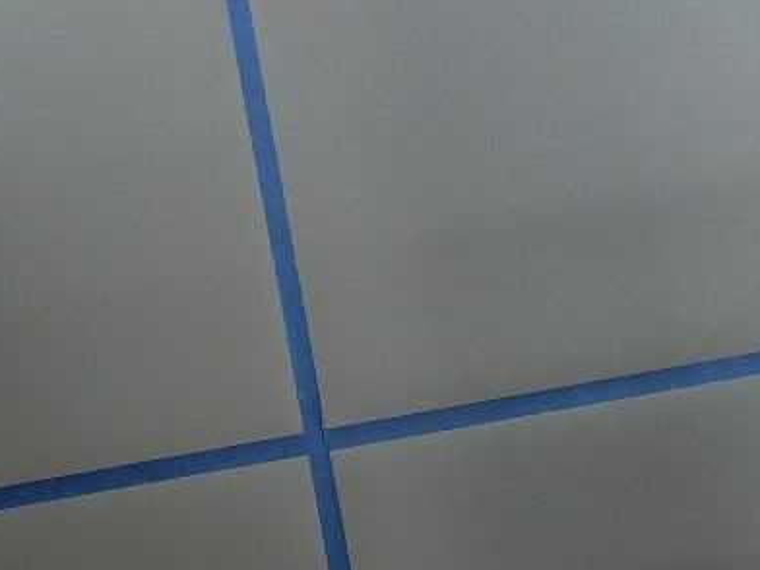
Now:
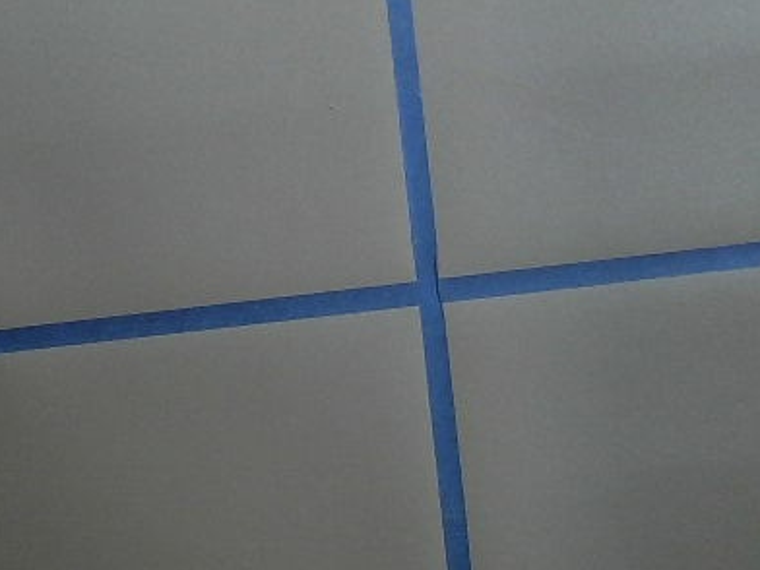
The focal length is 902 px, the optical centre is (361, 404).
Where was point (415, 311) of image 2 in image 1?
[305, 460]
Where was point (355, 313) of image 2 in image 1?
[250, 465]
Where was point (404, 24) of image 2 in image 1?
[277, 203]
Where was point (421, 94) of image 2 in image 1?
[297, 264]
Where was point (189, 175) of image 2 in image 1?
[88, 349]
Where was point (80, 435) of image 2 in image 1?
out of view
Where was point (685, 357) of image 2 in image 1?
[553, 487]
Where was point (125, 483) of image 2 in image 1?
out of view
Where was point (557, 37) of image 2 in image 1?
[415, 207]
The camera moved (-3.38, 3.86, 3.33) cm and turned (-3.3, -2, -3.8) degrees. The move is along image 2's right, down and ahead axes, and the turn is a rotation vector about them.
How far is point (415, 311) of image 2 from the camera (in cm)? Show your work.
Same point in image 1: (305, 460)
Lens distortion: small
Corrected for the turn = (305, 460) rotated by (3.3, 2, 3.8) degrees = (335, 405)
Disparity in y = 405 - 311 = 94 px
Pixels from centre = 405 - 404 = 1 px
Depth = (focal length · move down - pixels from centre · move ahead) / disparity = (902 · 3.86 - 1 · 3.33) / 94 = (3481.72 - 3.33) / 94 = 3478.39 / 94 = 37.0 cm
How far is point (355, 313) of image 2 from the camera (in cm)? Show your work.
Same point in image 1: (250, 465)
Lens distortion: small
Corrected for the turn = (250, 465) rotated by (3.3, 2, 3.8) degrees = (280, 406)
Disparity in y = 406 - 313 = 93 px
Pixels from centre = 406 - 404 = 2 px
Depth = (focal length · move down - pixels from centre · move ahead) / disparity = (902 · 3.86 - 2 · 3.33) / 93 = (3481.72 - 6.66) / 93 = 3475.06 / 93 = 37.4 cm
